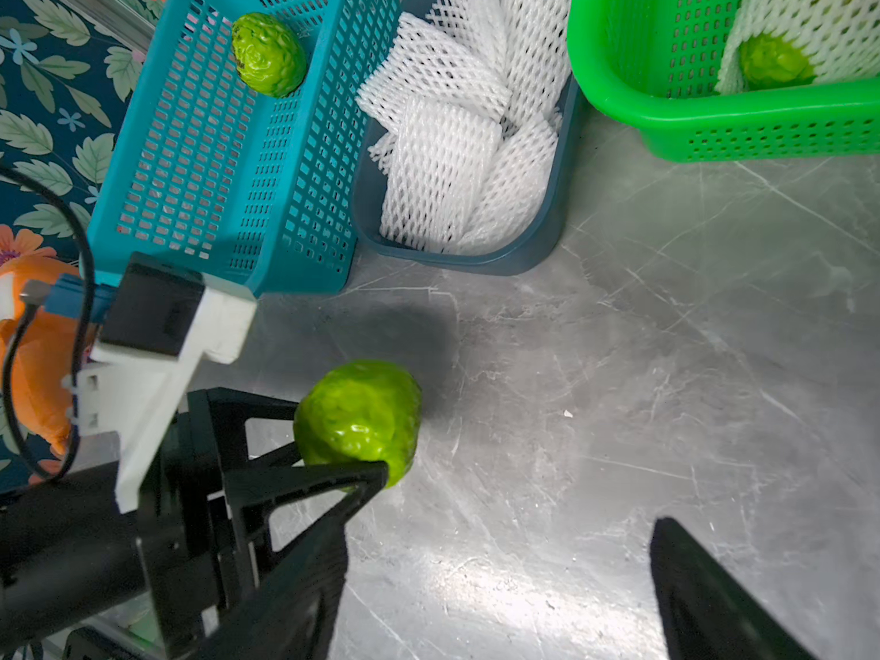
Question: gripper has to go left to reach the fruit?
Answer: Yes.

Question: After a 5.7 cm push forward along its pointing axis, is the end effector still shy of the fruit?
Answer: Yes.

